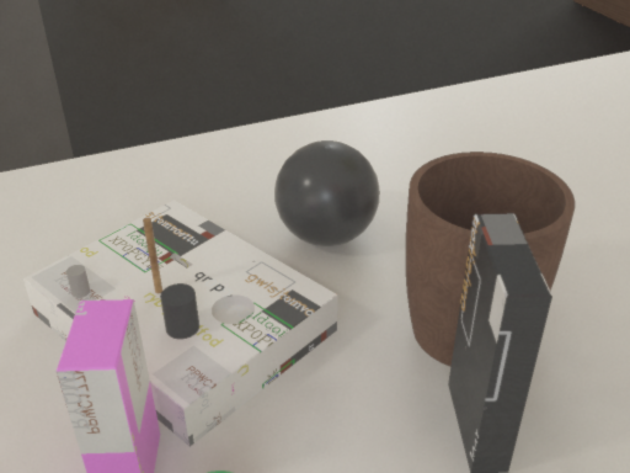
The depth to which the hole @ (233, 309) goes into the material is 0.3 inches.
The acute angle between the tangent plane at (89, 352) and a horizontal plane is 0°.
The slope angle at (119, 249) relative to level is 0°.
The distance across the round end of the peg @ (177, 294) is 0.7 inches.
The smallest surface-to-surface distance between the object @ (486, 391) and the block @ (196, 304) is 2.7 inches.
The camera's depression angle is 36°.
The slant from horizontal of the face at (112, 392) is 90°.
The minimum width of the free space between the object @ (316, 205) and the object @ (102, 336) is 5.8 inches.
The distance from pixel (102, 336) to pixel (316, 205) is 7.1 inches.
